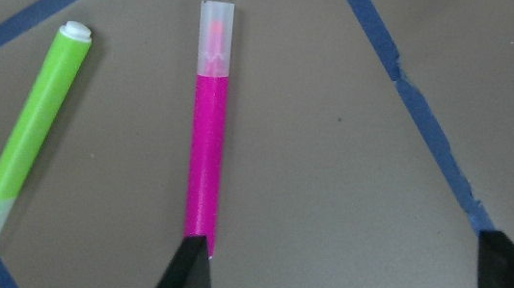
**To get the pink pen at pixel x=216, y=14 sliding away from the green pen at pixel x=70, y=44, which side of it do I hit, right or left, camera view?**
left

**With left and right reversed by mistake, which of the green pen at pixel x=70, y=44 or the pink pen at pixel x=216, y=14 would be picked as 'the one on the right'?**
the green pen

